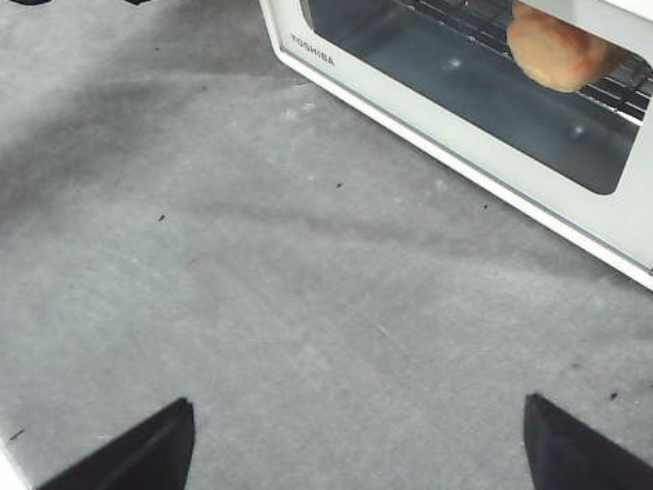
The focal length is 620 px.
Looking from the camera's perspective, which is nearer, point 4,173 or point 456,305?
point 456,305

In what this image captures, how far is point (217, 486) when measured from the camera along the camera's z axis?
33.1 centimetres

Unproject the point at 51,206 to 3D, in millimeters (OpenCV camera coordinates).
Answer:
(-195, -27, 457)

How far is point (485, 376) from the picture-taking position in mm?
342

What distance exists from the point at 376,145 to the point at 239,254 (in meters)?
0.125

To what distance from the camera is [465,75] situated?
0.443 meters

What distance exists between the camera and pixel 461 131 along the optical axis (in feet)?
1.208

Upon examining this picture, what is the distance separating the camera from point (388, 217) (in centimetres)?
41.0

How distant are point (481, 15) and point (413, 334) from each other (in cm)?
25.0

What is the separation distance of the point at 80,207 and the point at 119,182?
0.032m

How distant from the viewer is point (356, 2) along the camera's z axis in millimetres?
453

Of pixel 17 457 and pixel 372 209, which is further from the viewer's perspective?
pixel 372 209

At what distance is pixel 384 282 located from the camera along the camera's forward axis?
0.384 m

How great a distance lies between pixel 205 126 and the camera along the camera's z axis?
18.89 inches

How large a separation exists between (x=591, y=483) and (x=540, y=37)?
0.806 ft

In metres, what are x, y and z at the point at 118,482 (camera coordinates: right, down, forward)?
(-0.030, 0.034, 0.091)

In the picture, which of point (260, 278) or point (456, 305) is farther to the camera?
point (260, 278)

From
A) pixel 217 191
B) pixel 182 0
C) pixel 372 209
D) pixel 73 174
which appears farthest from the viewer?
pixel 182 0

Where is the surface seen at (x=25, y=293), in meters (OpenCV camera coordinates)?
(-0.196, 0.032, 0.418)

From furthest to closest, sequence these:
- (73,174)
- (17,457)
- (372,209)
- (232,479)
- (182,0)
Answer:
(182,0) > (73,174) > (372,209) > (17,457) > (232,479)

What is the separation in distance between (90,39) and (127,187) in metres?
0.178

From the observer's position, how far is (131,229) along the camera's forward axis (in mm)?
436

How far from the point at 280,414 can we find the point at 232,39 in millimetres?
328
